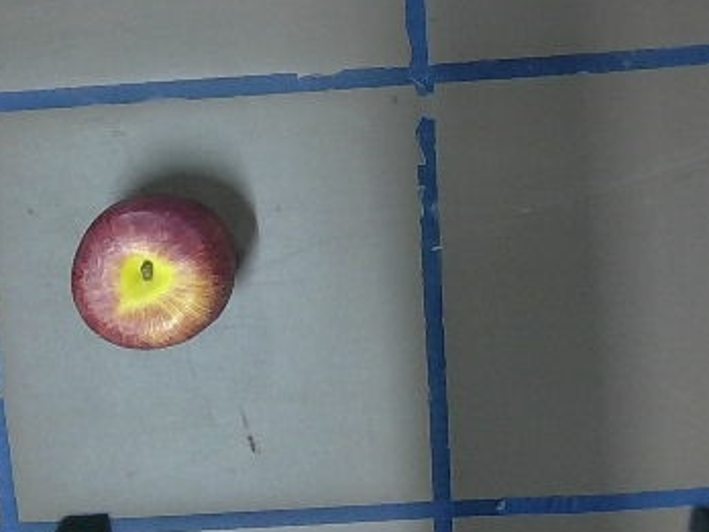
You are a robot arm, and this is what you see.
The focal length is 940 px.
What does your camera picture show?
It shows a red and yellow apple resting on a grey surface marked off with blue tape.

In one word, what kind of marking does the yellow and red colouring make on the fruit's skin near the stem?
Streaks

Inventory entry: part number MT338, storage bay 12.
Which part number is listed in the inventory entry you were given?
Part number MT338

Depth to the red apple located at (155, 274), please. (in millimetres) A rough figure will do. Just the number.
439

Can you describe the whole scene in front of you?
I'm looking down at a flat grey surface divided into sections by strips of blue tape. A red apple with a yellow patch around its stem sits in the section on the left, casting a shadow, while the section on the right is empty. Small dark shapes, probably parts of my gripper, show at the bottom edge.

